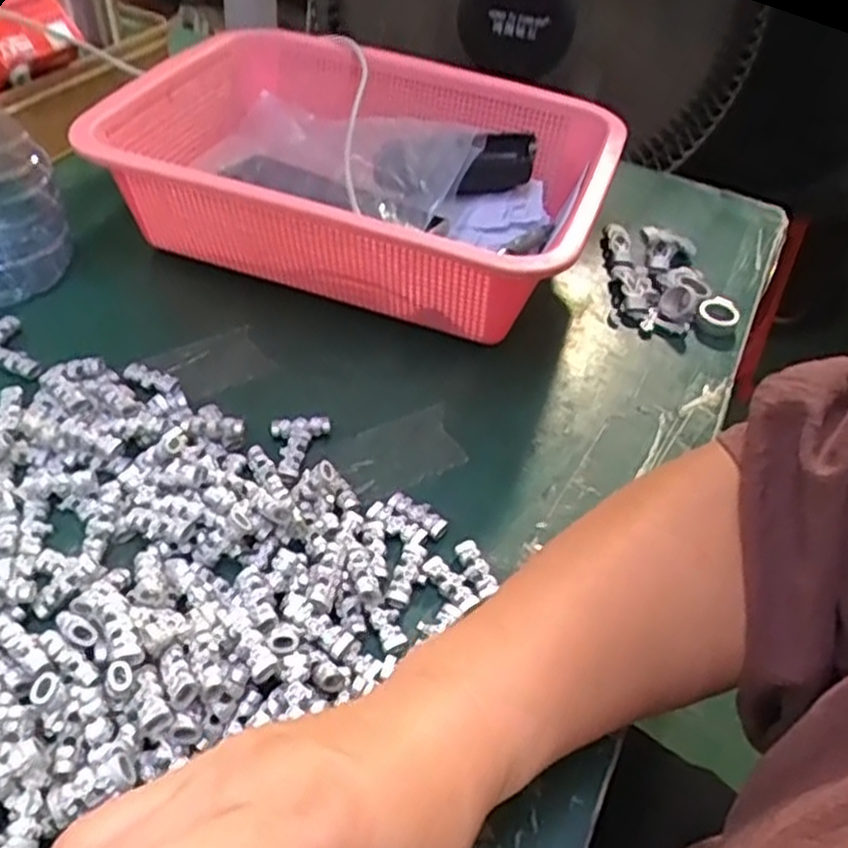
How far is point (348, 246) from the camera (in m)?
0.46
